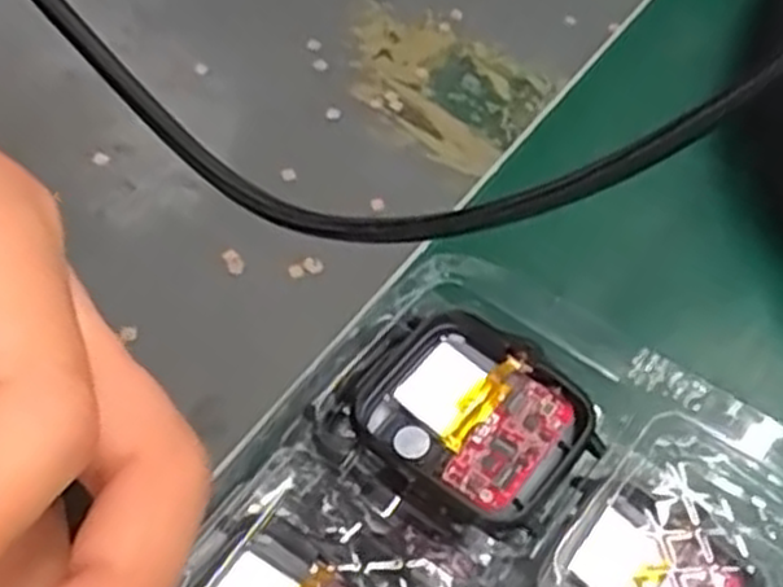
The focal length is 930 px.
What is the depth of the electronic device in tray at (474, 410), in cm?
19.0
